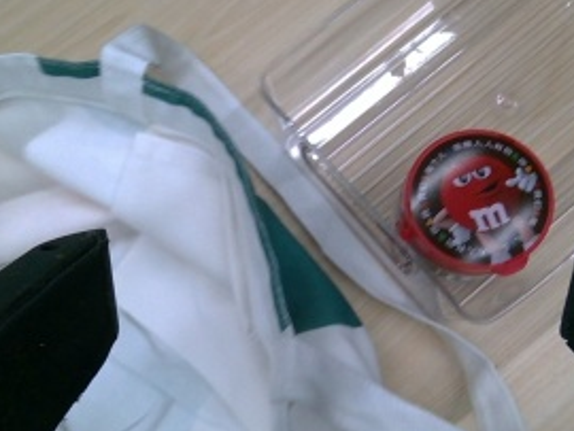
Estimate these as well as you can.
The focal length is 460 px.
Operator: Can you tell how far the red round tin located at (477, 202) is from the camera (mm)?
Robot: 199 mm.
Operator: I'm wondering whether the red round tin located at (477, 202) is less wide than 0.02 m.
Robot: No.
